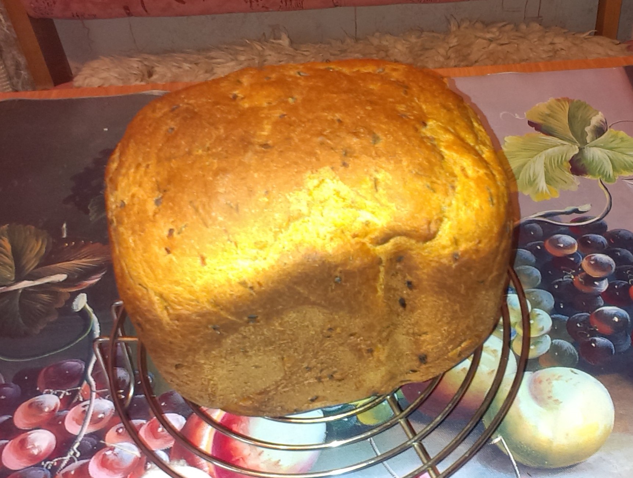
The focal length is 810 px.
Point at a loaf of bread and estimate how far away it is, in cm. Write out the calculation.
Position in the image: (308, 234)
Endpoints: (112, 253), (507, 212)
Apparent size = sqrt((507 - 112)^2 + (253 - 212)^2) = 397 px
Actual size ≈ 18.5 cm
Depth = focal length * actual size / apparent size = 810 * 18.5 / 397 = 37.7 cm
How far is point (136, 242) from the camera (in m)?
0.37
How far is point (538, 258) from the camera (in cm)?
49.4
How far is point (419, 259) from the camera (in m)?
0.38
